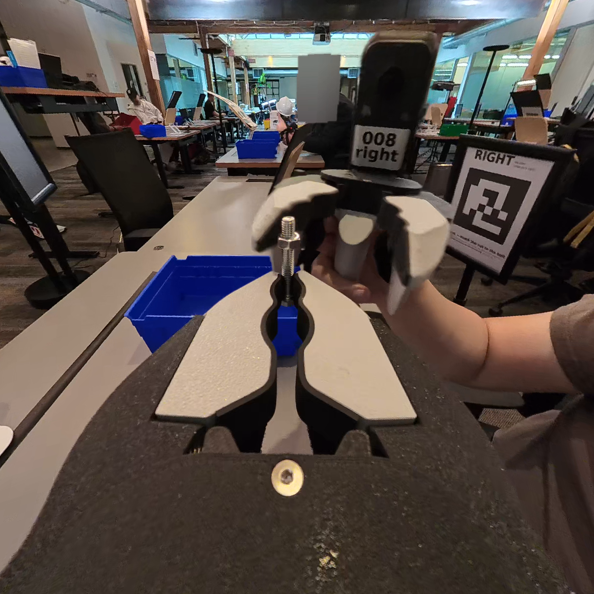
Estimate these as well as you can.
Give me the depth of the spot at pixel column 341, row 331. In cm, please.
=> approx. 9.1 cm
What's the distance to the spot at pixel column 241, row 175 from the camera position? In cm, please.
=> approx. 188.7 cm
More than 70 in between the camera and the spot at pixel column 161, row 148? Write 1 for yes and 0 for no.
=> 1
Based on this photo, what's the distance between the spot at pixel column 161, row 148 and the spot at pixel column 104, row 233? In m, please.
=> approx. 2.570 m
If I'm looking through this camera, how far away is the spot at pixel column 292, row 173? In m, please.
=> approx. 1.678 m
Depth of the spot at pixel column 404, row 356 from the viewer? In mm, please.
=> approx. 83 mm
